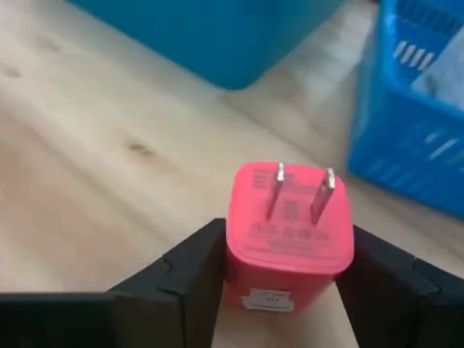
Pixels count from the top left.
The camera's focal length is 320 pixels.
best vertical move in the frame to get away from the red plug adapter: down
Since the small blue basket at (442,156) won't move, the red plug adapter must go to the right in the image to meet it.
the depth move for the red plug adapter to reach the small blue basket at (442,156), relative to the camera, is farther
